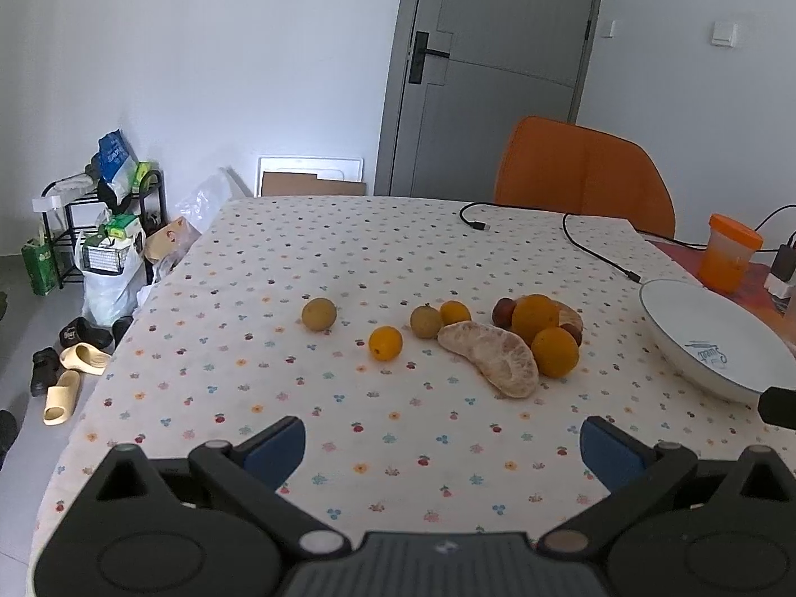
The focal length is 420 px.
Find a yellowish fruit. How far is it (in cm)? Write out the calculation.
Pixel: (554, 349)
Edge pixels: (547, 328), (564, 375)
Size in the image = √((564 - 547)² + (375 - 328)²) = 50 px
Real size ≈ 3.9 cm
Depth = focal length × real size / size in the image = 420 × 3.9 / 50 = 32.8 cm
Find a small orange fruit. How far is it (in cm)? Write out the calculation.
Pixel: (385, 342)
Edge pixels: (385, 326), (385, 361)
Size in the image = 361 - 326 = 35 px
Real size ≈ 2.6 cm
Depth = focal length × real size / size in the image = 420 × 2.6 / 35 = 31.2 cm
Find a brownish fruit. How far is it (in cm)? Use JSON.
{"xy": [504, 309], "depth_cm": 37.3}
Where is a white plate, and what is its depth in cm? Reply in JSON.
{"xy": [713, 339], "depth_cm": 42.0}
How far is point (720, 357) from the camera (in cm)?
39.3
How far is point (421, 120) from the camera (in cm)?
168.9
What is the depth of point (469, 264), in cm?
47.8
